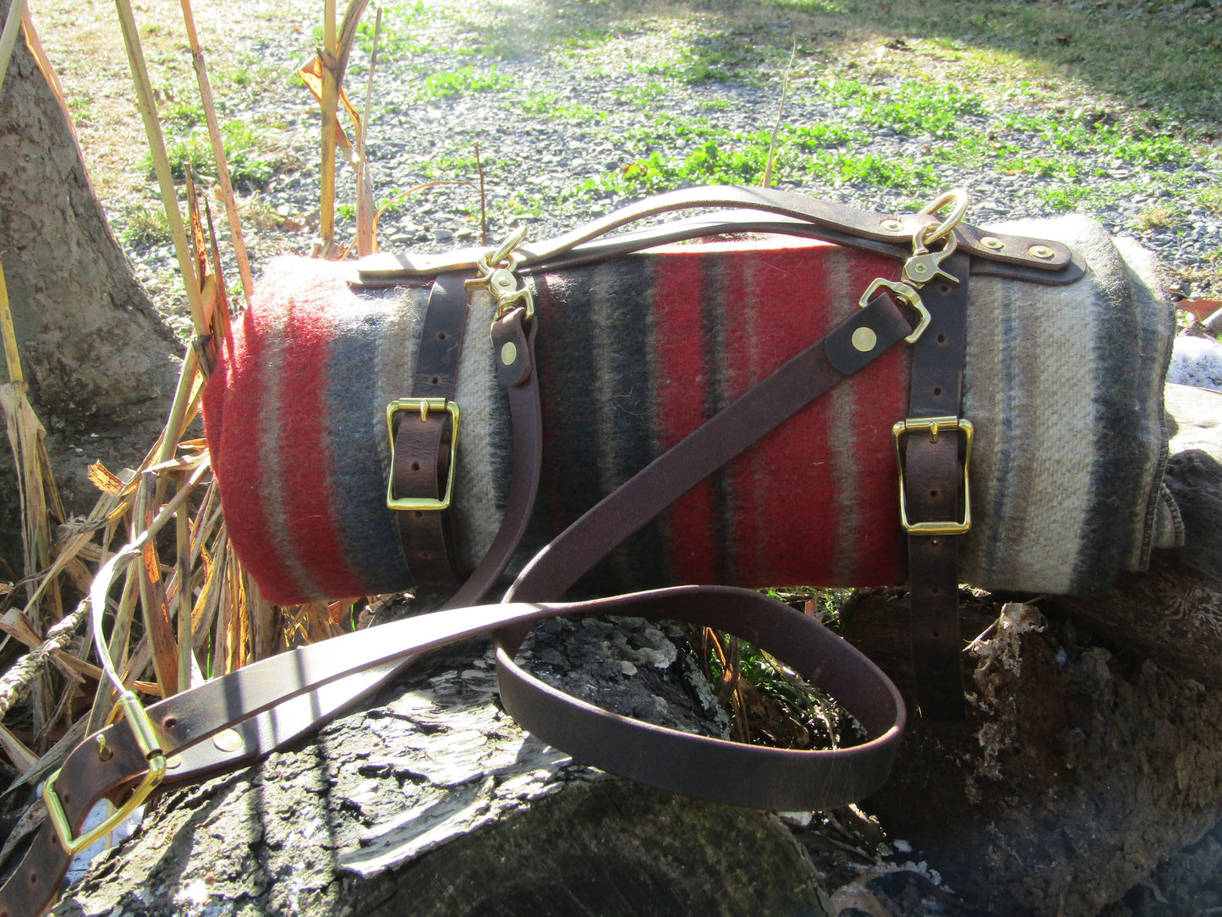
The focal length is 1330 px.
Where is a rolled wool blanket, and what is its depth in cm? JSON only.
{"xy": [666, 387], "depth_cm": 63.7}
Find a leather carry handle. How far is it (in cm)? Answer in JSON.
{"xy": [761, 205], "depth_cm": 64.7}
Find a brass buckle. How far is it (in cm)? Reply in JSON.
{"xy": [136, 796], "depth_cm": 53.9}
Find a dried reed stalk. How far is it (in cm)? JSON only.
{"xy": [363, 162], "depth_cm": 88.0}
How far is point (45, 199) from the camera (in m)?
0.879
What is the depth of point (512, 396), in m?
0.633
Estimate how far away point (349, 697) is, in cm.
58.4
